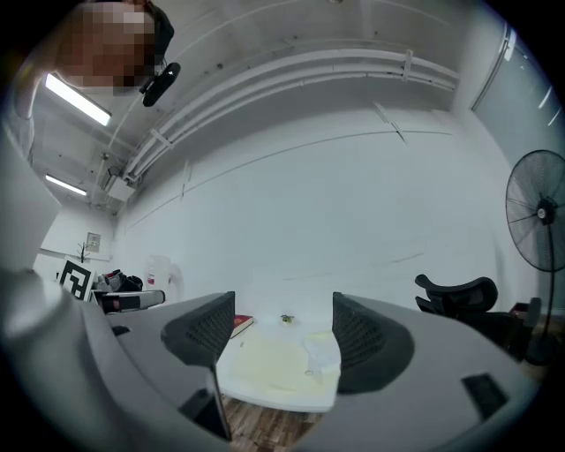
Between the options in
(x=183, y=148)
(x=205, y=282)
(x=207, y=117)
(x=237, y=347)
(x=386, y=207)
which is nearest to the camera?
(x=237, y=347)

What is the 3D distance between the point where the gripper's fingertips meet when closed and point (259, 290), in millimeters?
890

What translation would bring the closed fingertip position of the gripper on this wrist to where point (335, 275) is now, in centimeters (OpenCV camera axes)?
(34.5, 25.5, 67.3)

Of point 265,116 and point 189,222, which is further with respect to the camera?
point 265,116

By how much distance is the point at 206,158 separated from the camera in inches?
59.17

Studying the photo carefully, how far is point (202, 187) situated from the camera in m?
1.35

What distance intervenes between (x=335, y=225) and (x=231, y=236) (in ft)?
2.67

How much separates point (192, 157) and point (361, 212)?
220.8 centimetres

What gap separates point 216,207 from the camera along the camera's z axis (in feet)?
3.93

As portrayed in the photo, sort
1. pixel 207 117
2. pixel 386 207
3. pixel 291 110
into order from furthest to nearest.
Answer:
pixel 291 110 → pixel 207 117 → pixel 386 207

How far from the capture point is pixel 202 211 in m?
1.25

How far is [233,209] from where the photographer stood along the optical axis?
1.13 m

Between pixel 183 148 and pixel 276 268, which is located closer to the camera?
pixel 276 268

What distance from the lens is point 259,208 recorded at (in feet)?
3.47

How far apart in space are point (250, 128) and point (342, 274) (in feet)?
6.04

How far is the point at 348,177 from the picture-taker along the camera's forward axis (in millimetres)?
922

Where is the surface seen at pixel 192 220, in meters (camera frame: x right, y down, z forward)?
(-0.966, -0.074, 1.264)

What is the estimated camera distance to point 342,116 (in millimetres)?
1140

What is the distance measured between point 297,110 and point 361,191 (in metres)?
1.30

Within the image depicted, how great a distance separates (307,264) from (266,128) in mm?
1535

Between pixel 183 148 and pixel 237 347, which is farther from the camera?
pixel 183 148

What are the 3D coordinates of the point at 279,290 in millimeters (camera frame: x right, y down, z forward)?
(-20, 432, 850)

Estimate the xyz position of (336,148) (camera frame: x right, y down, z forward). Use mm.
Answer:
(473, -683, 1013)

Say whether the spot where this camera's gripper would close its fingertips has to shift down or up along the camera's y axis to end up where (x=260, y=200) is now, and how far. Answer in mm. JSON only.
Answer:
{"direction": "up", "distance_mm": 270}

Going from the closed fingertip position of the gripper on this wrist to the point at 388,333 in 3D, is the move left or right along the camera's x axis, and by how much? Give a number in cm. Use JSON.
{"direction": "right", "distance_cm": 5.2}

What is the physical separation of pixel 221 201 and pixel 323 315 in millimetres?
1261

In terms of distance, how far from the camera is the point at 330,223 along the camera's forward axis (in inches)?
34.41
